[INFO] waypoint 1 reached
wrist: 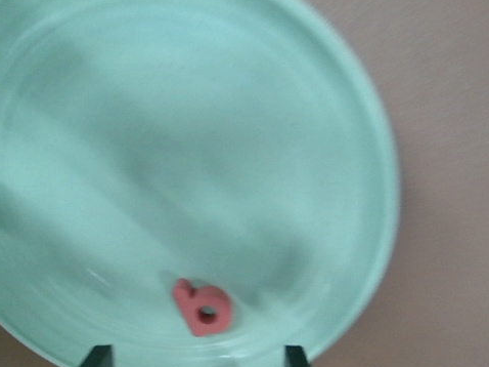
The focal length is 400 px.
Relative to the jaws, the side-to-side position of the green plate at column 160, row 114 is 1.7 cm to the left.
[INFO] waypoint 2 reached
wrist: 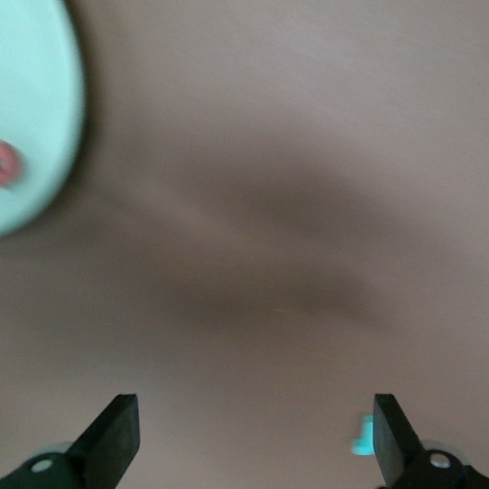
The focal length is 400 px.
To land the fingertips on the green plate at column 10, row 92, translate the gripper 14.5 cm to the left, 14.7 cm up and 7.5 cm forward.
